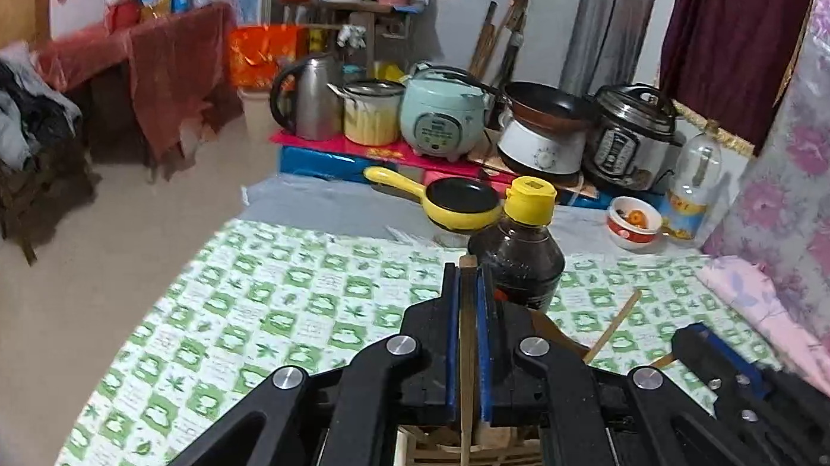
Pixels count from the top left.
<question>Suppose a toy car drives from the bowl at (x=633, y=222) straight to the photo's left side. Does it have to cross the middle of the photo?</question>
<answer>yes</answer>
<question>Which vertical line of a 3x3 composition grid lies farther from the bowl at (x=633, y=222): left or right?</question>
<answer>left</answer>
